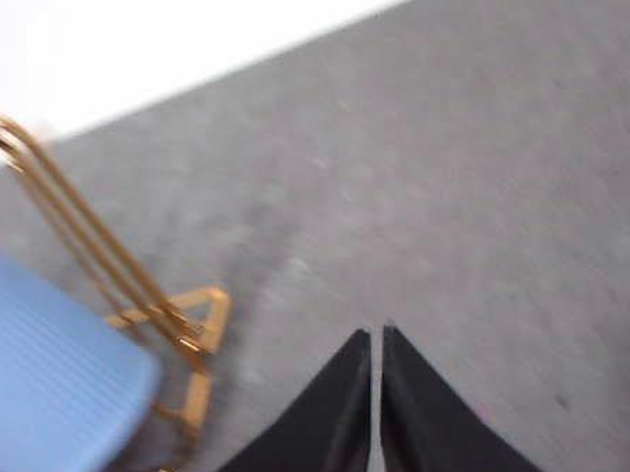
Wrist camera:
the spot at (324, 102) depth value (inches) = 21
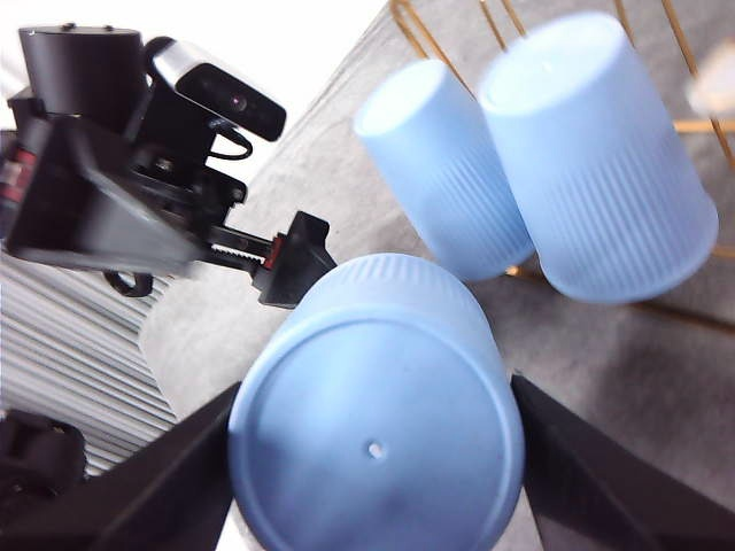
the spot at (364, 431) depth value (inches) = 4
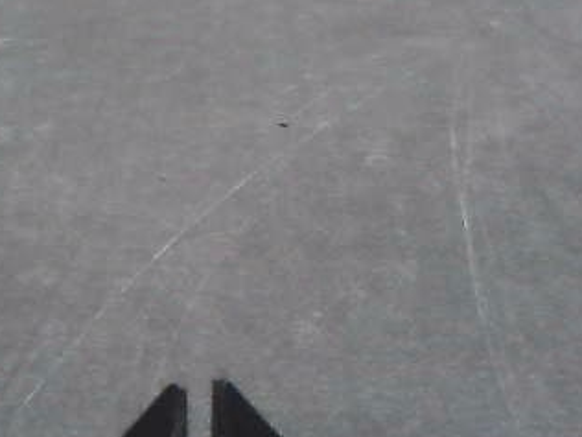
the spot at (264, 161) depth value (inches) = 16
